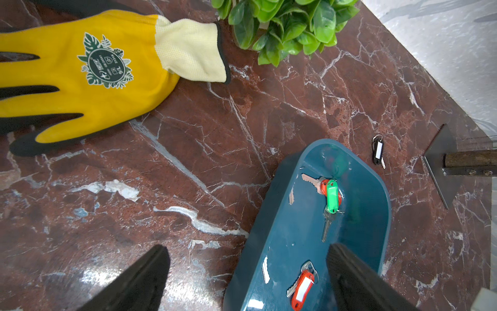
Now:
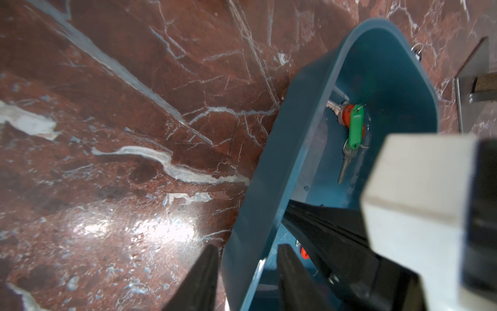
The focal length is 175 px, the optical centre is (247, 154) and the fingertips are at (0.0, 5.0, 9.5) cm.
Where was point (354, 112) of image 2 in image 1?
[329, 185]
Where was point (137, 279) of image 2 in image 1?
[162, 306]
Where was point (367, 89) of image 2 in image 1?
[337, 168]
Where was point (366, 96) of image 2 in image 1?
[337, 173]
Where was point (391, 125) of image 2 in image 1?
[358, 196]
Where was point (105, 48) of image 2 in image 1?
[171, 151]
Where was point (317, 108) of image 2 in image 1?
[284, 195]
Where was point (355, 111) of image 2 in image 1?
[329, 184]
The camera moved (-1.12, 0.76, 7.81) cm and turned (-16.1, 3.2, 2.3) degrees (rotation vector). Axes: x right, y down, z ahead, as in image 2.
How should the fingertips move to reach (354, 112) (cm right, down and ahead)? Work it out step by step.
In image 1: (329, 185)
Lens distortion: small
With the camera's turn undone = (329, 185) rotated by (16.1, -3.2, -2.3) degrees = (317, 132)
Shift in x = 317 - 354 = -37 px
Pixels from centre = 317 - 247 = 70 px
Depth = (focal length × move right - pixels from centre × move ahead) / shift = (175 × (-1.12) - 70 × 7.81) / (-37) = (-196 - 546.7) / (-37) = -742.7 / (-37) = 20.1 cm
Right of the camera ≈ 12.3 cm
Down from the camera ≈ -4.5 cm
Offset = (right, down, depth) - fingertips = (12.3, -4.5, 20.1) - (0.0, 5.0, 9.5) = (12.3, -9.5, 10.6) cm
Would closing now pinch that exact spot? no
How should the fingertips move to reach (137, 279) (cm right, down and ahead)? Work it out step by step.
In image 1: (162, 306)
Lens distortion: small
With the camera's turn undone = (162, 306) rotated by (16.1, -3.2, -2.3) degrees = (170, 240)
Shift in y = 240 - 279 = -39 px
Pixels from centre = 240 - 154 = 86 px
Depth = (focal length × move down - pixels from centre × move ahead) / shift = (175 × 0.76 - 86 × 7.81) / (-39) = (133 - 671.66) / (-39) = -538.66 / (-39) = 13.8 cm
Right of the camera ≈ -8.7 cm
Down from the camera ≈ 9.3 cm
Offset = (right, down, depth) - fingertips = (-8.7, 9.3, 13.8) - (0.0, 5.0, 9.5) = (-8.7, 4.3, 4.3) cm
Would closing now pinch that exact spot? no
